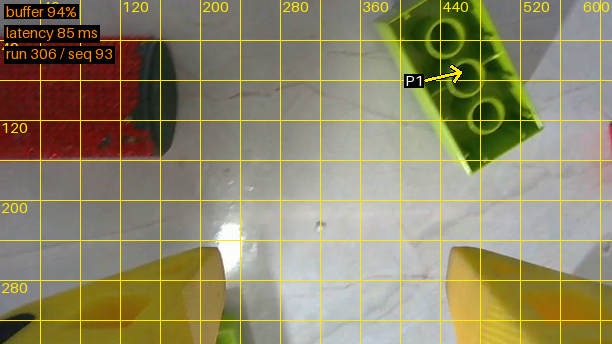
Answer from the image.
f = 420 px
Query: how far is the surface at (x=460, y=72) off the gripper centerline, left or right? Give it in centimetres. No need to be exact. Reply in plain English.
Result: Looks like 4 centimeters to the right.
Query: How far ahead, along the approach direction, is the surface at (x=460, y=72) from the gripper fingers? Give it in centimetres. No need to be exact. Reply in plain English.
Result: 7 centimeters.
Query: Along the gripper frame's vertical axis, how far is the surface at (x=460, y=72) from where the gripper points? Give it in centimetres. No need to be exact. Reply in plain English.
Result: Nudge it 2 centimeters up.
